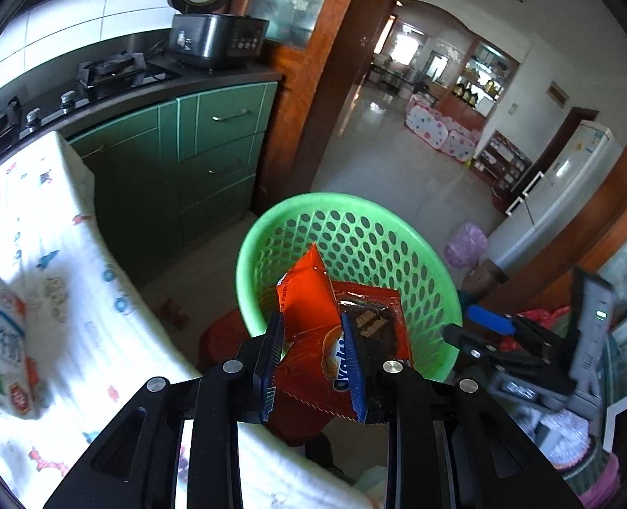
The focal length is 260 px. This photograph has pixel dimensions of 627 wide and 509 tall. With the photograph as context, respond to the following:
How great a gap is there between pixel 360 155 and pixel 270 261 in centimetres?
209.4

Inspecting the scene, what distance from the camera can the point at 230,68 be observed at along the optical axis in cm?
62.2

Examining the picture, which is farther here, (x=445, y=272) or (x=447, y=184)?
(x=447, y=184)

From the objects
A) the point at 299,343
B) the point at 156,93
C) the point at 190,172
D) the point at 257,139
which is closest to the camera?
the point at 299,343

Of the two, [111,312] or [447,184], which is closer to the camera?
[111,312]

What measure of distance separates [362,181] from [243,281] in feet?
5.92

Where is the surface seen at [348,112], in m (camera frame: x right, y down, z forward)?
(0.444, -1.778, 2.850)

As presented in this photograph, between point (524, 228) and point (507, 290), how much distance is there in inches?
25.47

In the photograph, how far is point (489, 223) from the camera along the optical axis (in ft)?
7.54

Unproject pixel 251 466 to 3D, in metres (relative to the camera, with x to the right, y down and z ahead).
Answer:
(-0.041, 0.140, 0.122)

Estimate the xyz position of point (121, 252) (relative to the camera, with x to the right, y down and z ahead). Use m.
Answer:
(-0.640, -0.007, 0.679)

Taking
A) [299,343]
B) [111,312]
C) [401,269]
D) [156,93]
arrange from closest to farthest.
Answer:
1. [299,343]
2. [111,312]
3. [401,269]
4. [156,93]

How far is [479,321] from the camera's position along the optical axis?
9.17 inches

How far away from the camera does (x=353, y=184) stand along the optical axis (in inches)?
71.24

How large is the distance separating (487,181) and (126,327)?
4262mm

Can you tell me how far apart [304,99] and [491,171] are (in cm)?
364.0

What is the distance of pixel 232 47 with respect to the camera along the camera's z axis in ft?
1.77

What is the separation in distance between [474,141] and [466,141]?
280mm

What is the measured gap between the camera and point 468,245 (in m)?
1.50

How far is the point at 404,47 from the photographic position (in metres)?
3.71

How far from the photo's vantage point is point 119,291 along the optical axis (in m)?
0.16

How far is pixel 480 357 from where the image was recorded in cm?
15.8
